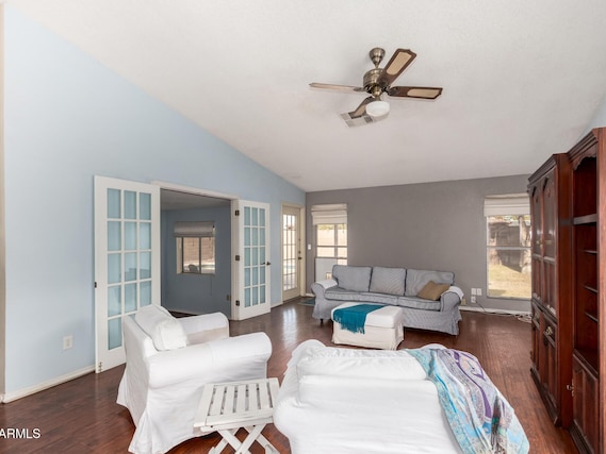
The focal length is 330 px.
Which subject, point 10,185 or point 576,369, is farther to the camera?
point 10,185

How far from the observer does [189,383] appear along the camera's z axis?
80.3 inches

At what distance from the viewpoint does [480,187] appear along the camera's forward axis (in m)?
5.52

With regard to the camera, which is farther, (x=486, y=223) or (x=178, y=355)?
(x=486, y=223)

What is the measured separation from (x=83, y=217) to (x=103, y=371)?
1.55 metres

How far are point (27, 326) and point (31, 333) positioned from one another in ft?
0.23

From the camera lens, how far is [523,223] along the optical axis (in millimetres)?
5373

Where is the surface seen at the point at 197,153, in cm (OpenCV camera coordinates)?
(-145, -101, 452)

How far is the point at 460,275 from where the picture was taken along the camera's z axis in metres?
5.64

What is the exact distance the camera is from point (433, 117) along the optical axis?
3781mm

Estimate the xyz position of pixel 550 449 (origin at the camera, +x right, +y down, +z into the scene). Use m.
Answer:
(1.54, 1.38, 2.02)

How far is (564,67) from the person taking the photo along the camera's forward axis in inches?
109

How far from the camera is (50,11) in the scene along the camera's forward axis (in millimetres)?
2808

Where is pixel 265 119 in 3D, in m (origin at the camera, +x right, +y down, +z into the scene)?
(-0.47, -1.36, 4.14)

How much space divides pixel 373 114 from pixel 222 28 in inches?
56.6

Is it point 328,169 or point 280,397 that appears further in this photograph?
point 328,169

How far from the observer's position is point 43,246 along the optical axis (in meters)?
2.97

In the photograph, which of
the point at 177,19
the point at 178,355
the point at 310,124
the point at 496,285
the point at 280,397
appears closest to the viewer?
the point at 280,397

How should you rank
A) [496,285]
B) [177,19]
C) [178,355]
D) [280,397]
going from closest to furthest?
[280,397], [178,355], [177,19], [496,285]

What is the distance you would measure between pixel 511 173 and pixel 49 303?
6.31 meters

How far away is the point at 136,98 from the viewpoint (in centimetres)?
376

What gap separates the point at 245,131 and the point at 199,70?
125 cm

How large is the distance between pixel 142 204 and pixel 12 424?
219 centimetres
